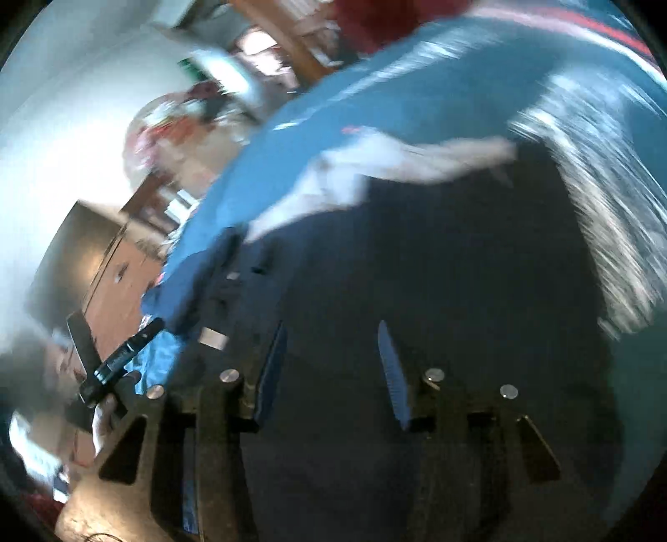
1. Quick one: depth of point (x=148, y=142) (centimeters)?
131.8 cm.
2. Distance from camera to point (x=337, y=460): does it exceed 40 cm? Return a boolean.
false
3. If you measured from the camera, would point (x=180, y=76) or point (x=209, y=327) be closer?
I'd say point (x=209, y=327).
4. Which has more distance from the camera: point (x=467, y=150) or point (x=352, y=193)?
Point (x=352, y=193) sits farther back.
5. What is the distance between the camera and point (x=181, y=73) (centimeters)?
Maybe 179.1 cm.
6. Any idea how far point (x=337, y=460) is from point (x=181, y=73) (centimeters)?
Roughly 313.3 cm.
